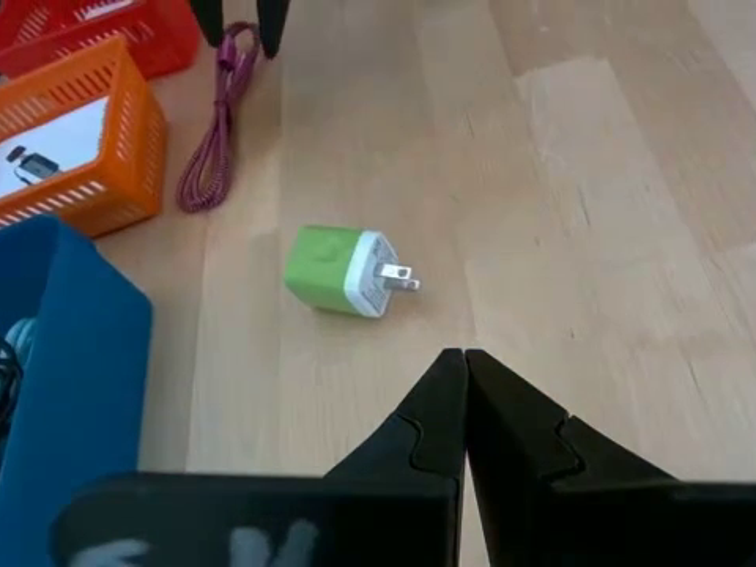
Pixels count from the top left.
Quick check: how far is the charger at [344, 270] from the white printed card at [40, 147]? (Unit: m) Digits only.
0.253
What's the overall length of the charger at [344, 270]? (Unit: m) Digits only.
0.060
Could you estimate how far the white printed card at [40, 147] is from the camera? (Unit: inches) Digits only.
12.8
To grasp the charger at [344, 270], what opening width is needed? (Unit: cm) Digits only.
3.7
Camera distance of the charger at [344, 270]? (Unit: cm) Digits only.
21.3
